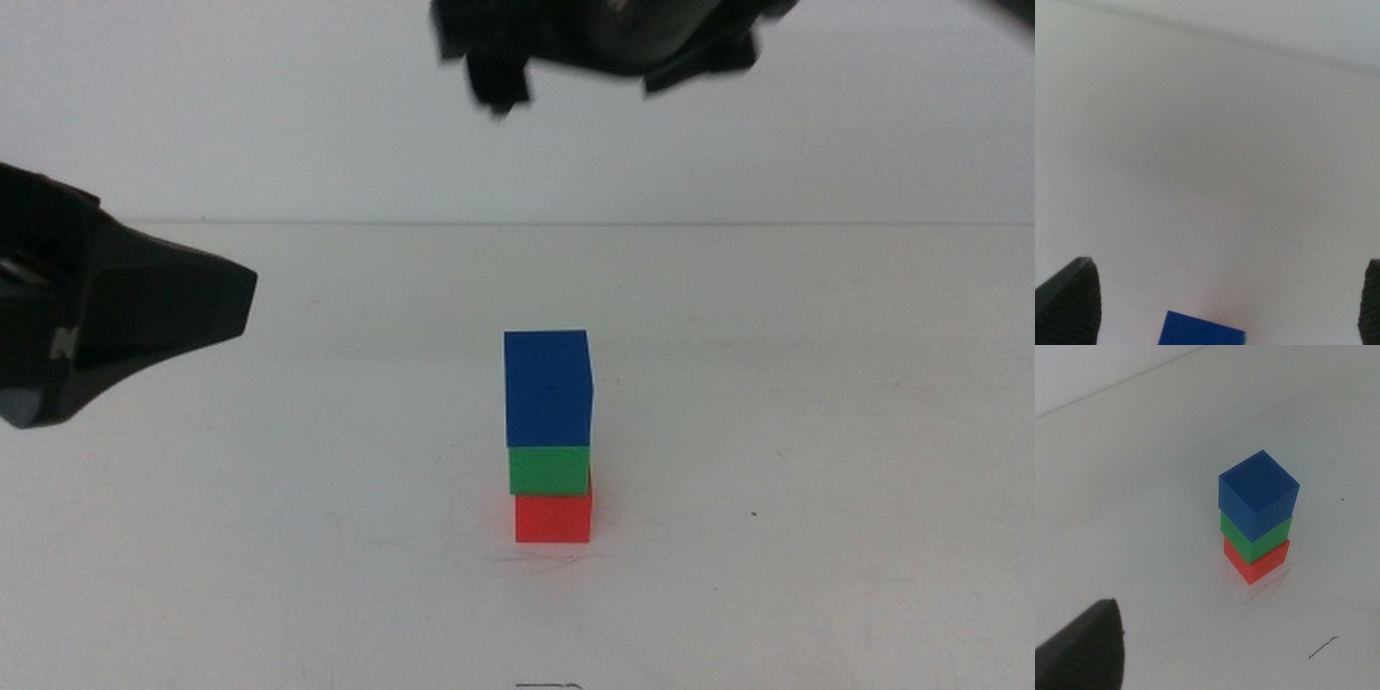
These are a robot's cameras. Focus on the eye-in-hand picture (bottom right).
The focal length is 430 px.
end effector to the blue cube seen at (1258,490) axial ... 0.252 m.
